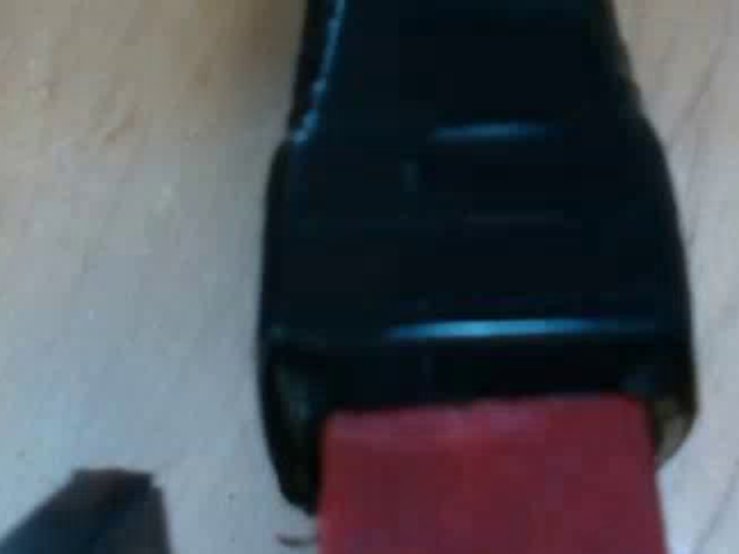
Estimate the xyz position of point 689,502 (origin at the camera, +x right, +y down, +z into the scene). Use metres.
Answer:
(0.058, 0.041, 0.248)

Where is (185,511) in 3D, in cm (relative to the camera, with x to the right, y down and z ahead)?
(-3.3, 4.2, 25.2)

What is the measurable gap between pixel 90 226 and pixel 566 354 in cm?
17.2

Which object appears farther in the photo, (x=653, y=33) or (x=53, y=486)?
(x=653, y=33)

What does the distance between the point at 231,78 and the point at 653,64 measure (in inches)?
3.41

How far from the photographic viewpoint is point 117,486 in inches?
4.45

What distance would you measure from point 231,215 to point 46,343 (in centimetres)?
4.2

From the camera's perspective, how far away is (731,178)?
0.271m

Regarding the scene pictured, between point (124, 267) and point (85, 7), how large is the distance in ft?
0.196

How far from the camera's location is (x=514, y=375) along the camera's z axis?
0.387 feet

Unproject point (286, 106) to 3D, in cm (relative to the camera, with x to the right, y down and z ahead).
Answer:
(-1.7, -3.5, 28.2)

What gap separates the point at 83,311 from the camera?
26.8cm

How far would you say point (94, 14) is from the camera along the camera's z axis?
0.292 meters

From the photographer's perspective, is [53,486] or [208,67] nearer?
[53,486]

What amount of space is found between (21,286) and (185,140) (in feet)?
0.139

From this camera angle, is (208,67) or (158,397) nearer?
(158,397)

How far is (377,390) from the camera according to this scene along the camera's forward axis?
0.388ft

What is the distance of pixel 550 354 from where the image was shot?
4.66 inches

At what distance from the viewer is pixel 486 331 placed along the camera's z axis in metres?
0.119

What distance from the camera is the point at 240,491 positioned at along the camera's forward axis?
25.3 cm

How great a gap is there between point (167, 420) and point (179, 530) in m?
0.020
